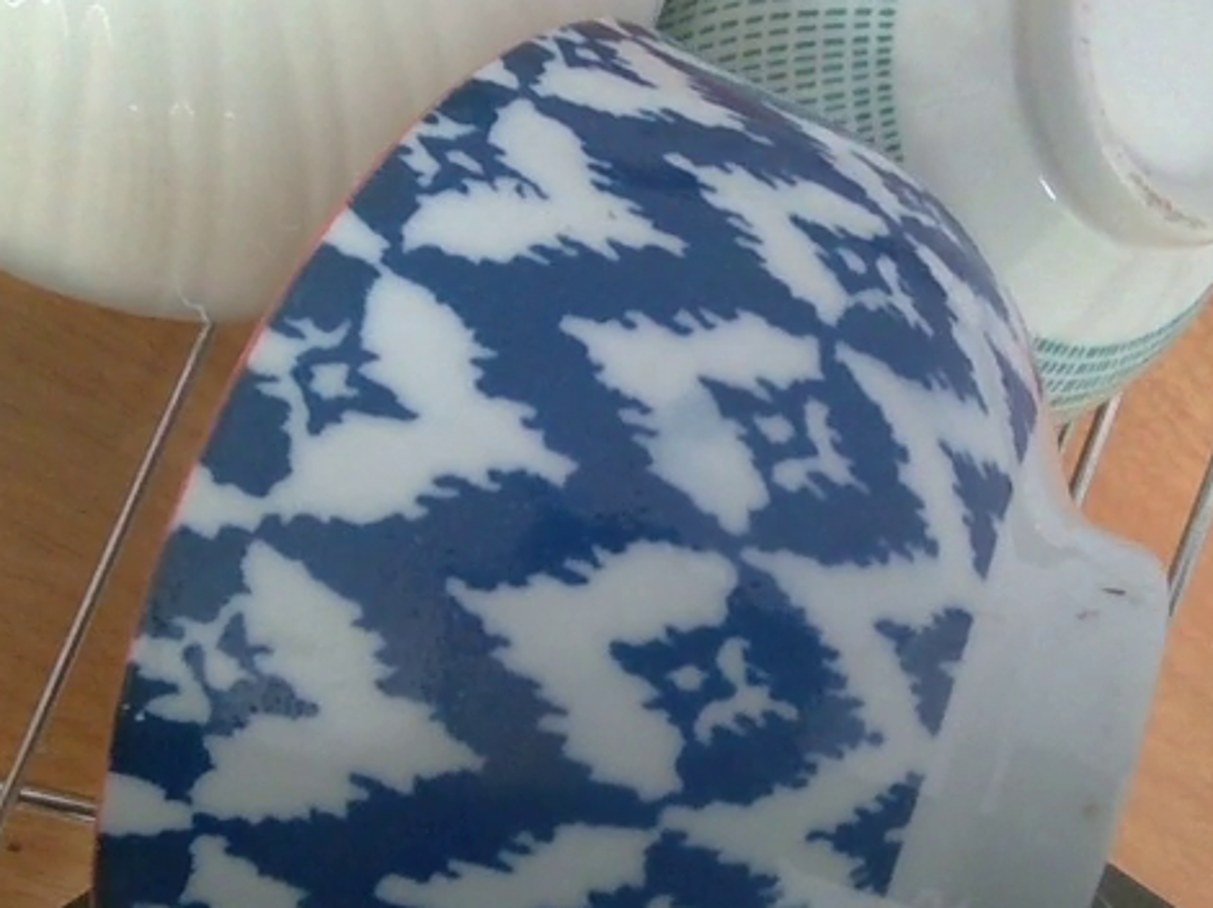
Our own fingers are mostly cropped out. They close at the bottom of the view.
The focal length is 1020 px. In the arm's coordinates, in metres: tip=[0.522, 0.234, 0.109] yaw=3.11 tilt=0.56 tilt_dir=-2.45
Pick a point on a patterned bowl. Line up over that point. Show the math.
Patterned bowl: pixel (641, 671)
Where the gripper would land: (621, 875)
Offset right in the picture ≈ -0.013 m
Offset up in the picture ≈ 0.028 m
Picture right, in the arm's axes = (cos(yaw), sin(yaw)) = (cos(3.11), sin(3.11)) = (-1.000, 0.032)
Picture up, in the arm's axes = (-sin(yaw), cos(yaw)) = (-0.032, -1.000)
Move = offset right · picture right + offset up · picture up = -0.013 · (-1.000, 0.032) + 0.028 · (-0.032, -1.000) = (0.012, -0.028) m
New position = tip + move = (0.522, 0.234) + (0.012, -0.028) = (0.534, 0.206) m
Distance to move = √(0.012² + (-0.028)²) = 0.030 m
Lined up before moving (within 0.02 m)? 0.030 ≥ 0.02, so no
